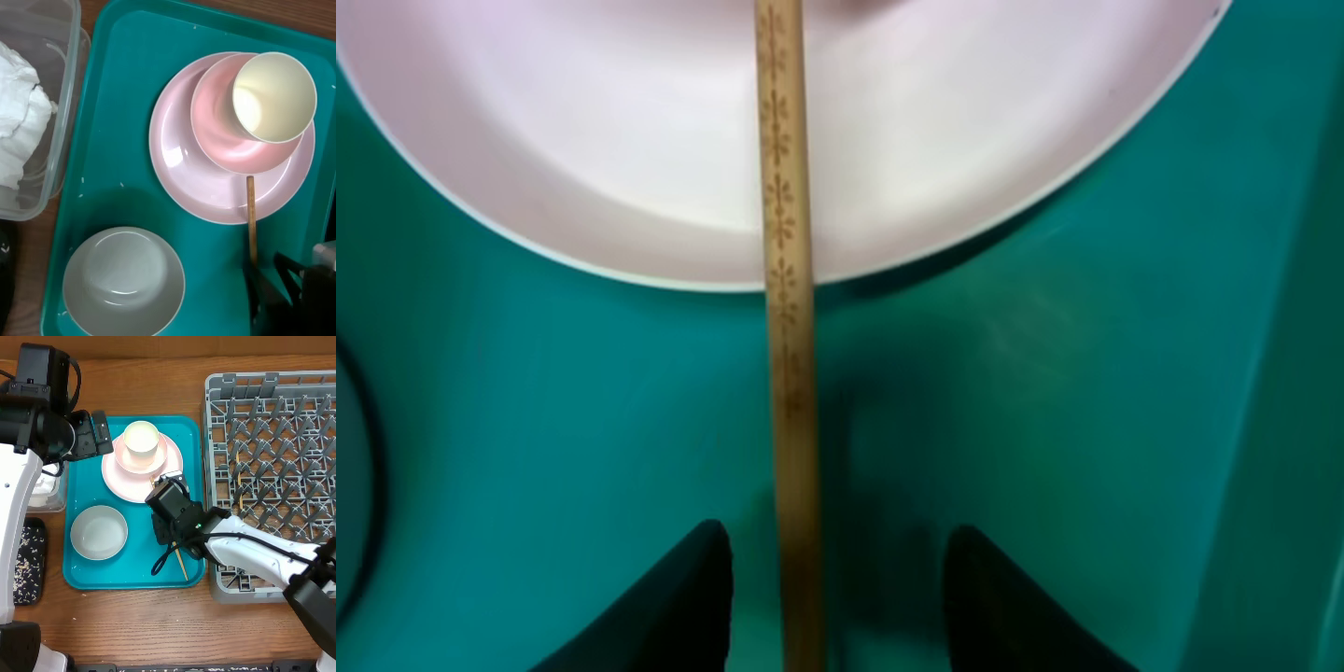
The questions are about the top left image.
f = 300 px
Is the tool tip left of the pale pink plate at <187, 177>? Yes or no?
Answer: yes
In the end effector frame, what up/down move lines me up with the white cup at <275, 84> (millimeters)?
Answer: up: 17 millimetres
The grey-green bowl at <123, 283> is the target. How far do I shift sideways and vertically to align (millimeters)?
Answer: left: 41 millimetres, then down: 194 millimetres
